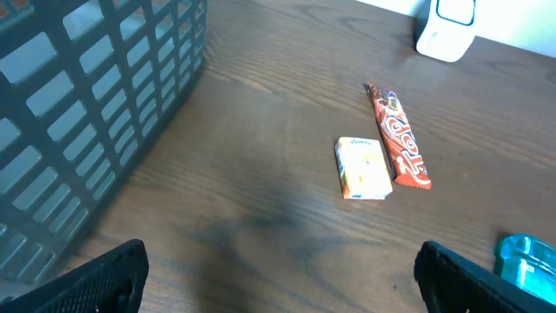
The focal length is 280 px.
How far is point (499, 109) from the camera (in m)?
0.478
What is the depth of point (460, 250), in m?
0.326
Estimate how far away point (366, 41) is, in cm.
51.0
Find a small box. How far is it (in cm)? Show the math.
Pixel: (361, 165)
Endpoints: (358, 138), (368, 198)
Span in pixels = √((368 − 358)² + (198 − 138)²) = 61 px
Actual span ≈ 7.6 cm
Distance from the camera = focal length × actual span / span in pixels = 280 × 7.6 / 61 = 34.9 cm
